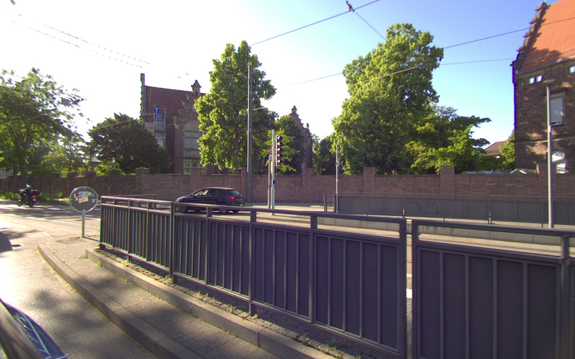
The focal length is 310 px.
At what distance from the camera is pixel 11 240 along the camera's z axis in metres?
8.56

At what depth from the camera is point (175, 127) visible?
4777cm

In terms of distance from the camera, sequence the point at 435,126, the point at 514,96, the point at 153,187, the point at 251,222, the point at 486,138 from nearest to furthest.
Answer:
the point at 251,222
the point at 153,187
the point at 486,138
the point at 435,126
the point at 514,96

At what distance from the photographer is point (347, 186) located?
22.7m

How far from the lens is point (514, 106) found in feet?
103

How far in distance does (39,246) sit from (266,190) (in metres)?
17.3

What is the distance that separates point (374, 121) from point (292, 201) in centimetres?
864

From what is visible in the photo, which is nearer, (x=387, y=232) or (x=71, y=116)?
(x=387, y=232)

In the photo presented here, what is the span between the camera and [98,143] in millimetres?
34504

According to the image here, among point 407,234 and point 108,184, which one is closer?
point 407,234

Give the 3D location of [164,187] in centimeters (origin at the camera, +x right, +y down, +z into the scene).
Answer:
(-978, 63, 2443)

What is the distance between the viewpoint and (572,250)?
25.3 ft

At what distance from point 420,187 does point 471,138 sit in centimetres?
1341

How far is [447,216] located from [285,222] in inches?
245

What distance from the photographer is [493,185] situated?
18.4m

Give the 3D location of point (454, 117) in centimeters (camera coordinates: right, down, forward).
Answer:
(1550, -555, 2903)

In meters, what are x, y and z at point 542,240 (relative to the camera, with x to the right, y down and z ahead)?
(6.85, 1.60, 8.50)

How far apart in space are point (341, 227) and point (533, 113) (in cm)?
2912

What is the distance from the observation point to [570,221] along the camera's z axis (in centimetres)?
988

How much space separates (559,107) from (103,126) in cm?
4564

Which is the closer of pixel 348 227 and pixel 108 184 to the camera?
pixel 348 227

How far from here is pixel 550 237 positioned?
8.41 meters

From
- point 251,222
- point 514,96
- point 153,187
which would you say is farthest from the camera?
point 514,96
